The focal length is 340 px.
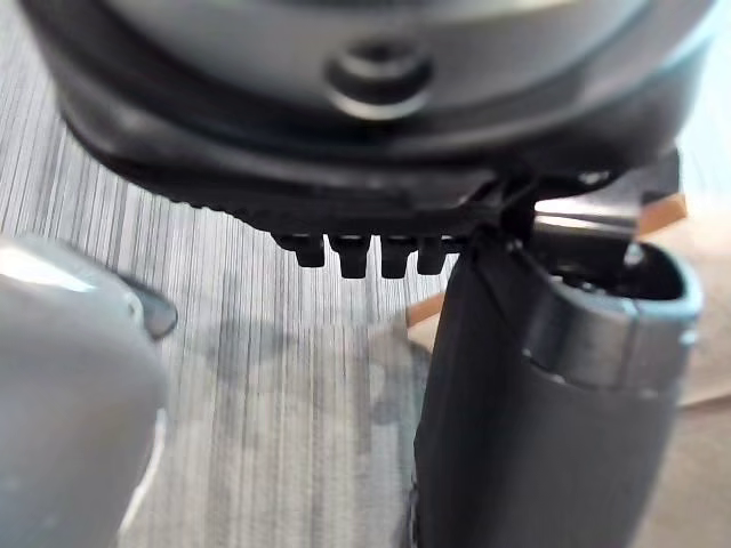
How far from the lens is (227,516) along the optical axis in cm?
49.7

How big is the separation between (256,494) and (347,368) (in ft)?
0.753

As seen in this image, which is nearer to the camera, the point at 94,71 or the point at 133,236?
the point at 94,71

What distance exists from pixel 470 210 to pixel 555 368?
0.099 ft

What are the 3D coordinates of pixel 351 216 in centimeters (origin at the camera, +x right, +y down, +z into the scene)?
(-0.6, -1.5, 6.6)

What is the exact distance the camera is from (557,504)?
0.057 m

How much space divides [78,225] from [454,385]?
0.650m

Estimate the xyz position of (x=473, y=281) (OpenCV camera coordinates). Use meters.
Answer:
(0.018, -0.002, 0.066)

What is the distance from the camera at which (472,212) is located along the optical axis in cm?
6.3

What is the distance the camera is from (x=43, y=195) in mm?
500

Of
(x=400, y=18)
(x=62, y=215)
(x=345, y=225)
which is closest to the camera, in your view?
(x=400, y=18)

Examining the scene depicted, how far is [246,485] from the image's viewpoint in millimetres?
513

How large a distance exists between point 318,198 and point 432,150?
2.1cm

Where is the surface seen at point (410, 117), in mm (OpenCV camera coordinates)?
(5, -26, 50)

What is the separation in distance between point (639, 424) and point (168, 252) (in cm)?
62.0

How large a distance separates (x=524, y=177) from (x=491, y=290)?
0.019m

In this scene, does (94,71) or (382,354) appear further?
(382,354)

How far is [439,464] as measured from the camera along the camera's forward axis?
0.071m

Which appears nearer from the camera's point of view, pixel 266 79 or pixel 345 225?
pixel 266 79

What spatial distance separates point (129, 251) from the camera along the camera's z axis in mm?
521

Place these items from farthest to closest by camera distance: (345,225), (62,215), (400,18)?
(62,215), (345,225), (400,18)

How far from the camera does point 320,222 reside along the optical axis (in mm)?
71

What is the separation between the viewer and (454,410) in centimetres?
6.7
